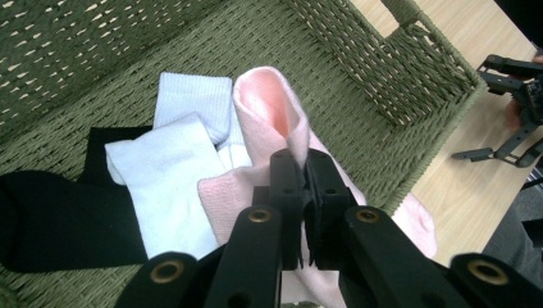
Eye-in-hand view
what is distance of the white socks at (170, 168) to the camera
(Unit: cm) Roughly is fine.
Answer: About 24 cm from the camera.
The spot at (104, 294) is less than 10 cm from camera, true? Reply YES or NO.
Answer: NO.
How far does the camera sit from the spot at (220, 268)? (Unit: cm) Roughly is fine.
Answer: The camera is 5 cm from the spot at (220, 268).
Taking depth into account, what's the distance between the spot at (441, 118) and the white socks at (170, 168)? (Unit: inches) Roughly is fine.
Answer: It comes to 9 in.
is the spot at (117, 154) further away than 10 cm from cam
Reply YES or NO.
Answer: YES.
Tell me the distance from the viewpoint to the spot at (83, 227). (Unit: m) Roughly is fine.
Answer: The depth is 0.22 m.
